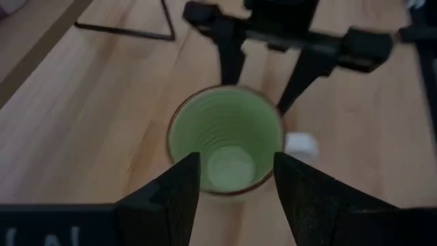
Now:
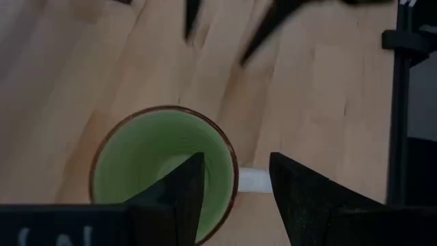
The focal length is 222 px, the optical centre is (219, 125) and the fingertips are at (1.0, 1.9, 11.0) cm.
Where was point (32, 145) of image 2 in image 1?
[103, 150]
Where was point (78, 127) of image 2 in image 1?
[139, 134]
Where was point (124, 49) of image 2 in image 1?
[170, 74]
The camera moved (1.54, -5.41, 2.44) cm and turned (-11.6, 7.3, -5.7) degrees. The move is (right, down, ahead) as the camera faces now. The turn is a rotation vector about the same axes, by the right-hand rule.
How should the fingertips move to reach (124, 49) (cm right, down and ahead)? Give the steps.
Same point in image 1: (170, 74)
Lens distortion: small
With the camera's turn undone = (170, 74) rotated by (11.6, -7.3, 5.7) degrees = (143, 14)
Parallax in y = 14 - 49 = -35 px
Pixels from centre = 14 - 125 = -111 px
Depth = (focal length * move down - pixels from centre * move ahead) / parallax = (222 * (-5.41) - (-111) * 2.44) / (-35) = (-1201.02 - (-270.84)) / (-35) = -930.18 / (-35) = 26.6 cm
Right of the camera: about -11.5 cm
Down from the camera: about -9.1 cm
Offset = (right, down, depth) - fingertips = (-11.5, -9.1, 26.6) - (1.0, 1.9, 11.0) = (-12.5, -11.0, 15.6) cm
Between the fingers? no
